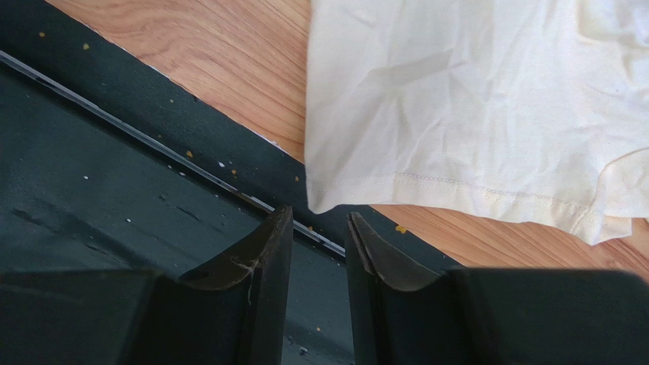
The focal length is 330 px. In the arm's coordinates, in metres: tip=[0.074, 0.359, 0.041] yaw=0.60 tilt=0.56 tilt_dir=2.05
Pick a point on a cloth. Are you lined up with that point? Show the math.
Cloth: at (478, 95)
Spot straight below the gripper: (316, 199)
Error right in the picture ≈ 0.084 m
Error up in the picture ≈ 0.052 m
Picture right, in the arm's axes = (cos(yaw), sin(yaw)) = (cos(0.60), sin(0.60)) = (0.825, 0.565)
Picture up, in the arm's axes = (-sin(yaw), cos(yaw)) = (-0.565, 0.825)
Move = error right × picture right + error up × picture up = 0.084 × (0.825, 0.565) + 0.052 × (-0.565, 0.825) = (0.040, 0.090) m
Goal = tip + move = (0.074, 0.359) + (0.040, 0.090) = (0.114, 0.449) m
Distance to move = √(0.040² + 0.090²) = 0.098 m
Lined up (within 0.02 m)? 0.098 ≥ 0.02, so no
